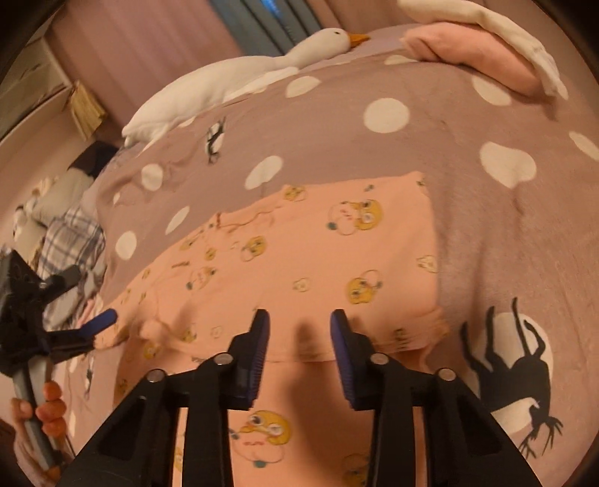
For this photo, is the white plush goose at column 232, row 80 or pixel column 324, row 75 closer to the camera? Answer in JSON. -> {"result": "pixel column 324, row 75"}
6.8 cm — is pixel column 495, row 234 closer than that to the camera? Answer in JSON. -> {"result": false}
Out of pixel column 396, row 278 and pixel column 109, row 321, which is closer in? Answer in JSON. -> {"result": "pixel column 396, row 278"}
Between pixel column 109, row 321 and the white plush goose at column 232, row 80, what's the distance, in centimetres? Round it. Answer in JSON. -> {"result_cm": 61}
Find which of pixel column 287, row 352 and pixel column 119, row 274 lies farther from the camera. Answer in JSON. -> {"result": "pixel column 119, row 274"}
Depth estimate for pixel column 431, row 203, please. Measure in centimetres. Round it. Answer in JSON. -> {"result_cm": 16}
How far do you reckon pixel column 396, row 278 is from pixel column 495, row 234, in centimetres? Round it. Answer in JSON. -> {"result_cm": 8}
Measure pixel column 324, row 75 to pixel column 431, row 203, straight line. Measure in centimetres. Round it. Answer in JSON. -> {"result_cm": 34}
